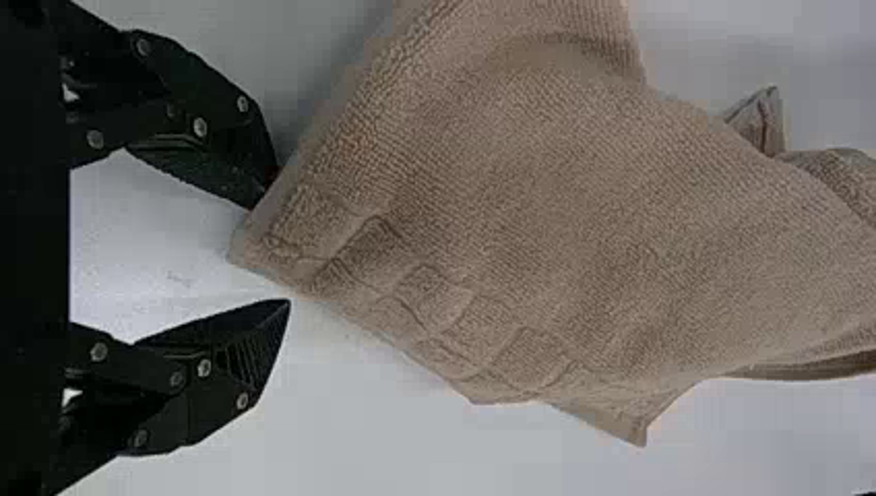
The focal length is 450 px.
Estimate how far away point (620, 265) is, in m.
0.207
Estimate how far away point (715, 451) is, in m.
0.394
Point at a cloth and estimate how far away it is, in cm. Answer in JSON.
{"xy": [310, 238], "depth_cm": 18.0}
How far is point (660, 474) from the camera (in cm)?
39.1
